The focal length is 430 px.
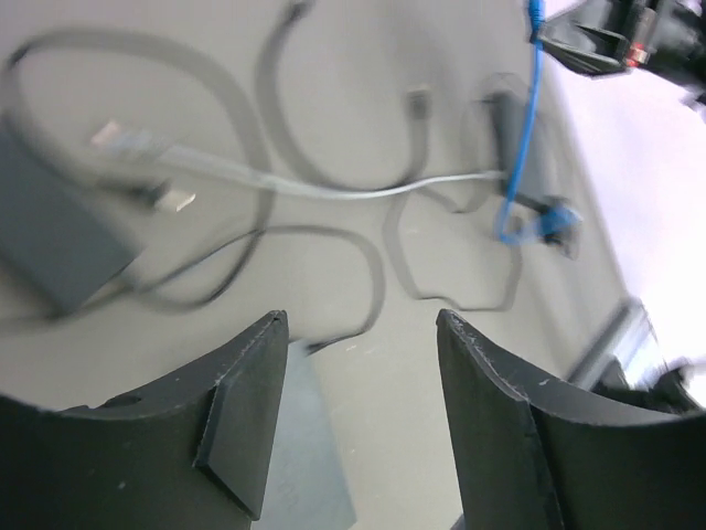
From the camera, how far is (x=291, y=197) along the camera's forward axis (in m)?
0.395

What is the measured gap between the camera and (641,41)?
37.7 cm

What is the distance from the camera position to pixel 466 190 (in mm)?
566

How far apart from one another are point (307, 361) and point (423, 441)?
178 millimetres

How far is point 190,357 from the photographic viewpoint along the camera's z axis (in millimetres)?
316

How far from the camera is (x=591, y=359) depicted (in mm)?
707

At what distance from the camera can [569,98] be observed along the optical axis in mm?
839

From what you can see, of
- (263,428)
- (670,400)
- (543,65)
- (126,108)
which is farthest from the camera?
(543,65)

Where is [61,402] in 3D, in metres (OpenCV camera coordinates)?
(-0.184, 0.084, 0.263)

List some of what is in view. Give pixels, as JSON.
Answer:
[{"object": "grey cable", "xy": [332, 191]}]

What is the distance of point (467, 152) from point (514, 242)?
0.481ft

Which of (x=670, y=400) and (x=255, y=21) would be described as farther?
(x=670, y=400)

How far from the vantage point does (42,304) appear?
26.5 centimetres

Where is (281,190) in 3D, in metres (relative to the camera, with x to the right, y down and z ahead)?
(-0.069, -0.068, 0.389)

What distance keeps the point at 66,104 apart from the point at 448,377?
1.032 ft

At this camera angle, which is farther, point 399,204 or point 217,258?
point 399,204

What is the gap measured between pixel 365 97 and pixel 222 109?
17.5 cm

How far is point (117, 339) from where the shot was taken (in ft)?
0.945
